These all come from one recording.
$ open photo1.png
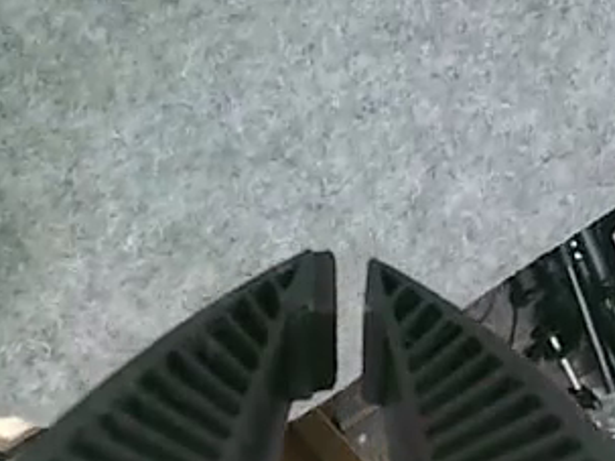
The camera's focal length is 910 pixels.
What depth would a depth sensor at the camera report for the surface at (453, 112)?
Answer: about 306 mm
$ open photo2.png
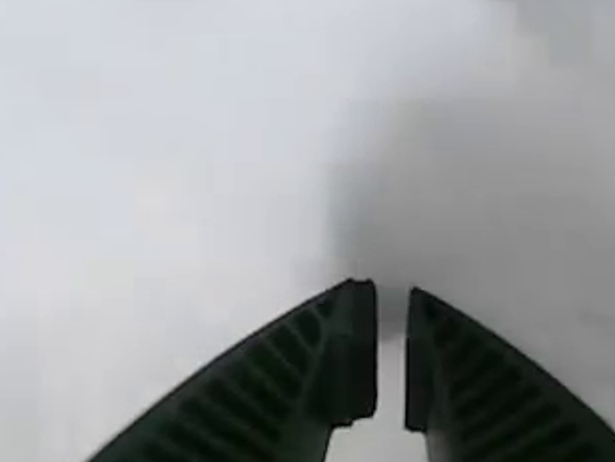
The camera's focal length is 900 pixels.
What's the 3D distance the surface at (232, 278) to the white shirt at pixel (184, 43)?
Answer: about 39 mm
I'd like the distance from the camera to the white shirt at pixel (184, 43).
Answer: about 137 mm
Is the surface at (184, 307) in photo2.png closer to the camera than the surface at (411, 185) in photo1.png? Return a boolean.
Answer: true
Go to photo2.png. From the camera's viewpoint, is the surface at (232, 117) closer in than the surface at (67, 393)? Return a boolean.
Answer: true
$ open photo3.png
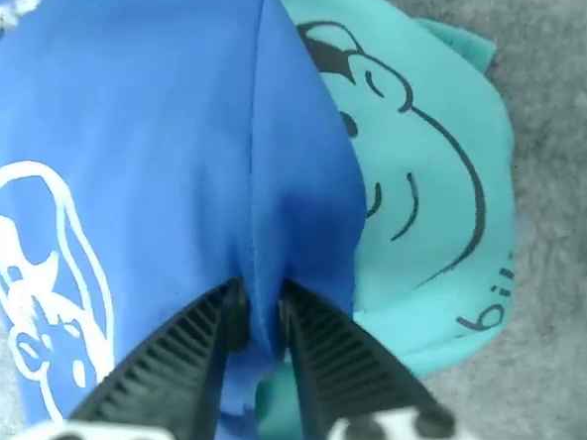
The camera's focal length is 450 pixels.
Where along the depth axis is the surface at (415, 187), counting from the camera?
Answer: about 146 mm
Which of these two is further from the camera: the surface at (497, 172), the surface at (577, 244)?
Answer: the surface at (577, 244)
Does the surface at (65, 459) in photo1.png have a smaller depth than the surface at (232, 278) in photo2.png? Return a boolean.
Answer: true
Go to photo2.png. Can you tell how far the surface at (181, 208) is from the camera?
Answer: about 148 mm
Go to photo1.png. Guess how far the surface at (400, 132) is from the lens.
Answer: about 301 mm
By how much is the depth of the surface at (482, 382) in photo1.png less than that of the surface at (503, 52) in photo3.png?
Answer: 90 mm
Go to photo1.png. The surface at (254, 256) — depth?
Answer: about 293 mm
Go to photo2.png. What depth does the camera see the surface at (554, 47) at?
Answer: about 129 mm
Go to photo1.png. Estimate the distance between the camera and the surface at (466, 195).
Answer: about 313 mm
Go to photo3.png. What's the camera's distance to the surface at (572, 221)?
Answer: about 204 mm
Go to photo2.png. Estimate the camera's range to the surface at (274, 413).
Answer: about 107 mm
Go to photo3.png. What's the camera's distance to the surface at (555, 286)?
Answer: about 210 mm
